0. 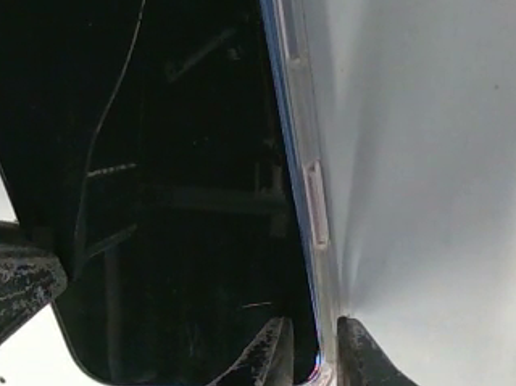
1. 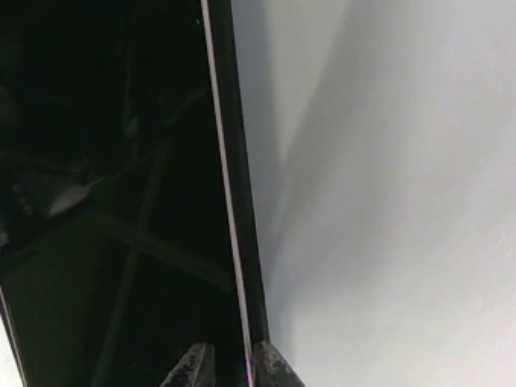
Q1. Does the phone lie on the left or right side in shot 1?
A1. Left

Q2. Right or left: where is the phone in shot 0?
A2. Left

